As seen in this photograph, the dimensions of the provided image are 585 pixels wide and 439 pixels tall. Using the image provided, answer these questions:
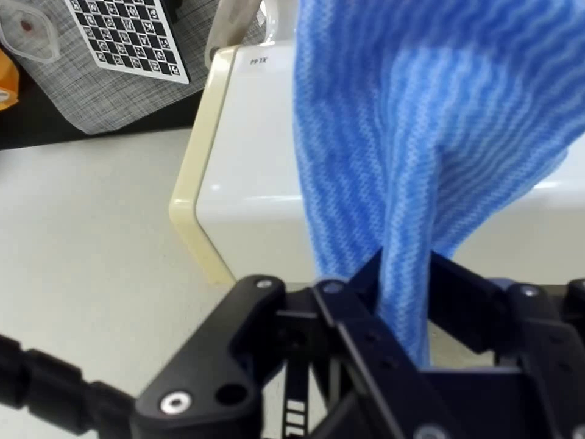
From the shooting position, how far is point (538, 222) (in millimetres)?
232

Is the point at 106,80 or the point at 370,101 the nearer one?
the point at 370,101

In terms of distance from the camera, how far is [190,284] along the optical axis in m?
0.56

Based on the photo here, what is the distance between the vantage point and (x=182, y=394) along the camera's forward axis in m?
0.09

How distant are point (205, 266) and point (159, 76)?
464 millimetres

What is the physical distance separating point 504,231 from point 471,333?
16.4 centimetres

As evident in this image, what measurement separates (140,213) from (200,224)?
446 millimetres

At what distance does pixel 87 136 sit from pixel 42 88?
0.11 metres

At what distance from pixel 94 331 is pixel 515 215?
499 mm

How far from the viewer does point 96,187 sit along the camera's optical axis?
777 mm

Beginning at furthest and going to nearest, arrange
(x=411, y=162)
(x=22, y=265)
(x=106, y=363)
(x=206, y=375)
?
(x=22, y=265) → (x=106, y=363) → (x=411, y=162) → (x=206, y=375)

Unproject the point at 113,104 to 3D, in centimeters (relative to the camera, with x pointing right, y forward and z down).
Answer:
(-31.6, 80.9, -20.3)

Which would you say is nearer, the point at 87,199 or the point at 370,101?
the point at 370,101

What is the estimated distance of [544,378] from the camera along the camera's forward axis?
0.08 metres

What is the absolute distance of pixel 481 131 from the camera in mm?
149

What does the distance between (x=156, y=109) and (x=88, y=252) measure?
280 millimetres

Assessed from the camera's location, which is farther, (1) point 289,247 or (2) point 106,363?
(2) point 106,363

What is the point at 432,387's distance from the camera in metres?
0.08

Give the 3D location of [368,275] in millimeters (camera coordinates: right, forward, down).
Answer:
(24, 140, 18)

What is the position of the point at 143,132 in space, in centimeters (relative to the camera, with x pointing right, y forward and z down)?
(-27.6, 84.9, -16.3)

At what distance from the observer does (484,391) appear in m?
0.09

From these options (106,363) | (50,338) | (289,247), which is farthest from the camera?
(50,338)

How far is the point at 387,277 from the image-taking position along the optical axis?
0.14 m
